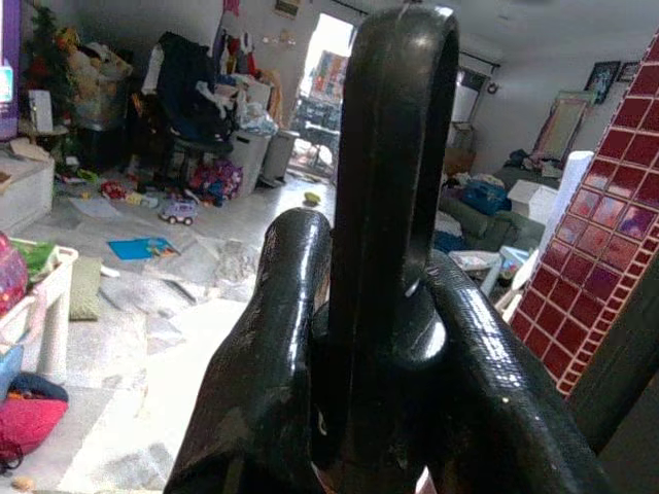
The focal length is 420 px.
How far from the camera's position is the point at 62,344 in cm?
113.6

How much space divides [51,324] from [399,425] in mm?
1290

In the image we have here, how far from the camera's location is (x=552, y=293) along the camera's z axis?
0.74 metres

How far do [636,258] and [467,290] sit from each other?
694mm

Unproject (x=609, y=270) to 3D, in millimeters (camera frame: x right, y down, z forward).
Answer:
(434, 36, 650)

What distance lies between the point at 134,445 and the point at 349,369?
4.061ft

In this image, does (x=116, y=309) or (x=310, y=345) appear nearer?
(x=310, y=345)

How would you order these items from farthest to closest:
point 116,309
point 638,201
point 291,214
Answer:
point 116,309, point 638,201, point 291,214

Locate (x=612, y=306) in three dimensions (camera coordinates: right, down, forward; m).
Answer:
(0.433, 0.091, 0.642)

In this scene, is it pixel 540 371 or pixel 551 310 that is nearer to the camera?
pixel 540 371

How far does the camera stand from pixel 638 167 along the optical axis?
0.64m

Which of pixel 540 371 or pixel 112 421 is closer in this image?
pixel 540 371

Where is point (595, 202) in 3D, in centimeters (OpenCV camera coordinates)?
(44.3, -7.5, 69.8)

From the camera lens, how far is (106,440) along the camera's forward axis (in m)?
1.07

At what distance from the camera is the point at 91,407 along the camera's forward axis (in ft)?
3.75

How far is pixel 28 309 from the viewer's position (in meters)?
0.91

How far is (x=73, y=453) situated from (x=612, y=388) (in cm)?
117.2

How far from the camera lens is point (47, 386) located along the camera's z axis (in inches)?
43.28

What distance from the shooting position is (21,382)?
3.560 ft

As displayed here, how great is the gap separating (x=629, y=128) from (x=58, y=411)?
1.37 metres

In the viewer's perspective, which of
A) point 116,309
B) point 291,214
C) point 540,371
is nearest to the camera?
point 540,371

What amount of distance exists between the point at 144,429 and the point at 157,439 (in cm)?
4.7

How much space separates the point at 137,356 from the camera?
4.454 ft
